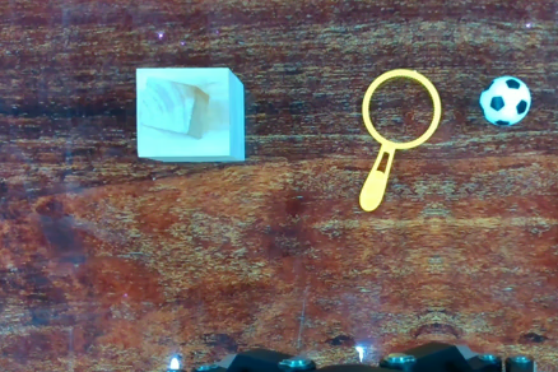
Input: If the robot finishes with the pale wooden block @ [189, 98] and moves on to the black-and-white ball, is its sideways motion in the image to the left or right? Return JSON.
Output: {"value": "right"}
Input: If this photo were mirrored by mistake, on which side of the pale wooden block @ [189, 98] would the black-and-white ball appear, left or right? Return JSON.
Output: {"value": "left"}
